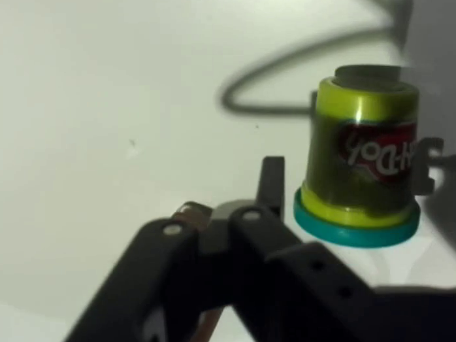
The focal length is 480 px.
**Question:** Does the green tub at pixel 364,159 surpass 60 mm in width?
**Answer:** no

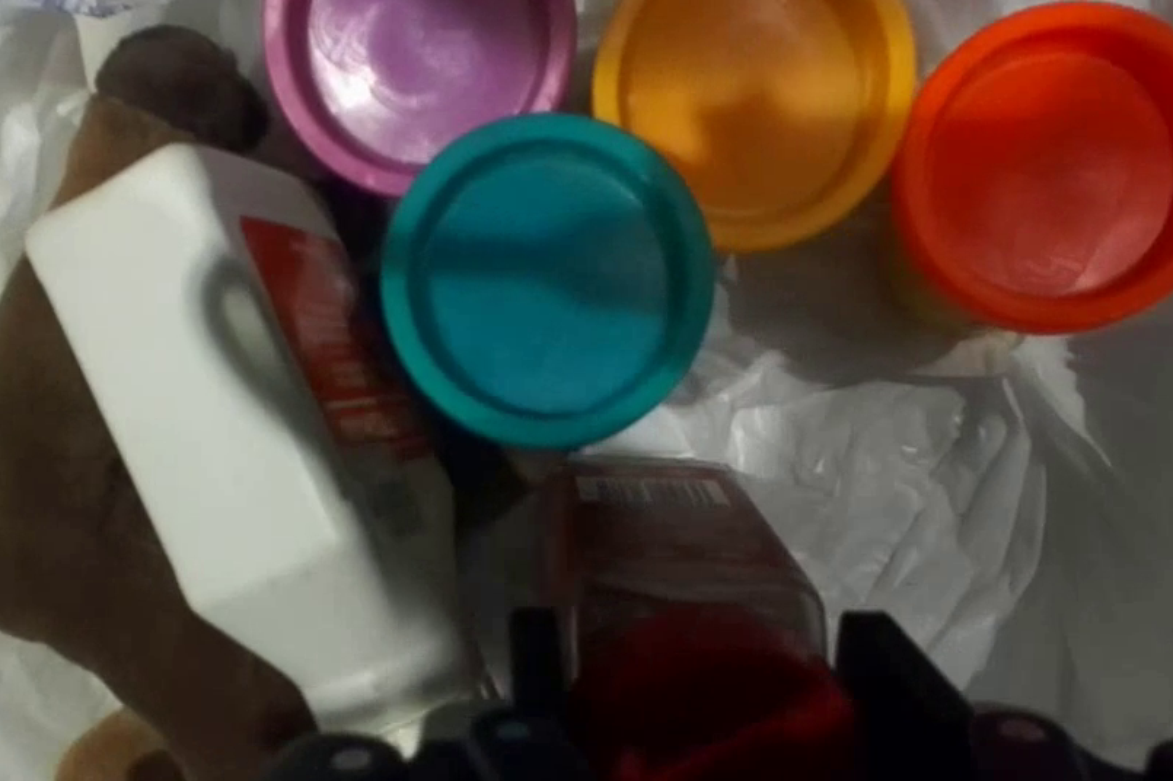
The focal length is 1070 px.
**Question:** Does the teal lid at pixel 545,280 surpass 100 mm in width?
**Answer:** no

